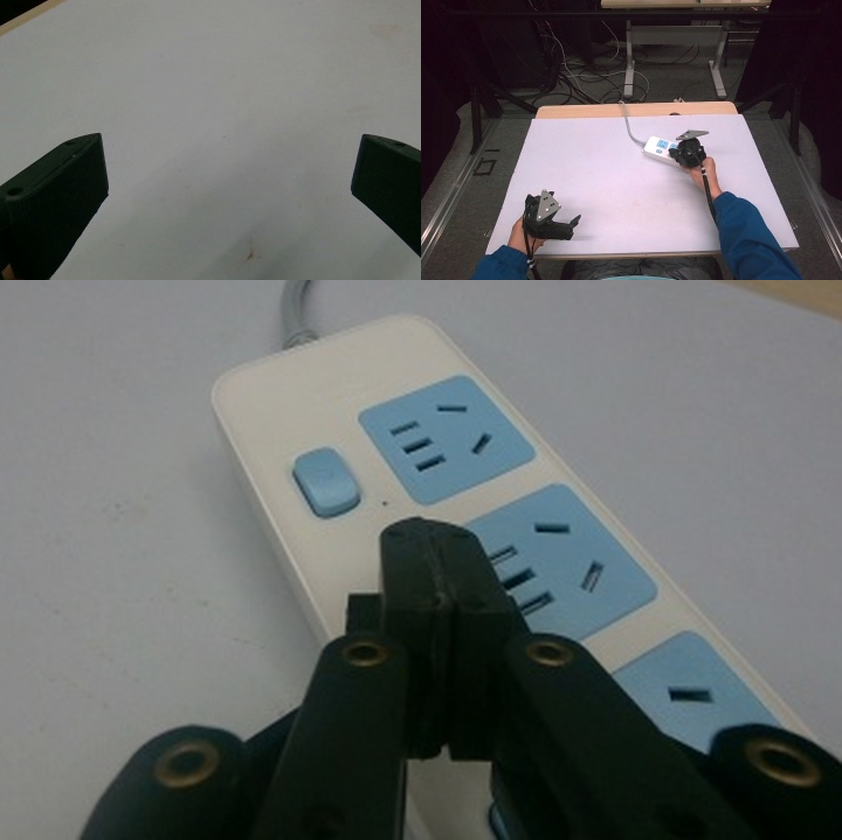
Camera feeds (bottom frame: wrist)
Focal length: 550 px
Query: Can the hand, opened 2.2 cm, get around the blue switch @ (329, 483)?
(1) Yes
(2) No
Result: (1)
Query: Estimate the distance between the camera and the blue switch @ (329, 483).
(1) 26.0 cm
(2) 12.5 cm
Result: (2)
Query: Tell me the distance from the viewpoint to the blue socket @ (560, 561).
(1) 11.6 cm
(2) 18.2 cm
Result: (1)
